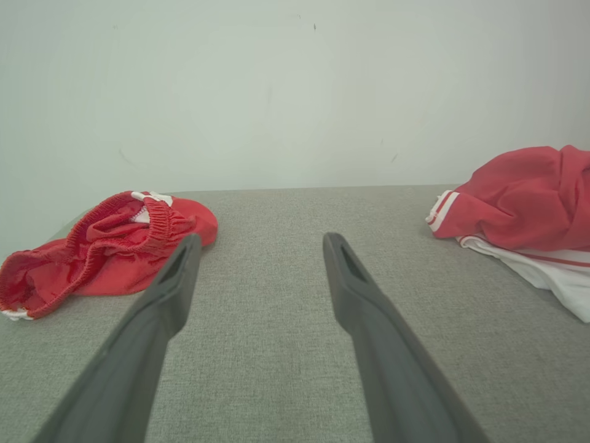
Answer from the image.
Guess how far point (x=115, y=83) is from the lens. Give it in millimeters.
553
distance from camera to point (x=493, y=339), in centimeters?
24.7
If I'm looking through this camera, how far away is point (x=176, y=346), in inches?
8.8
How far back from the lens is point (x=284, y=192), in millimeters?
484
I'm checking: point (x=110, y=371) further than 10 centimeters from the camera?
No
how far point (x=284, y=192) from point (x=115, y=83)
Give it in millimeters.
407
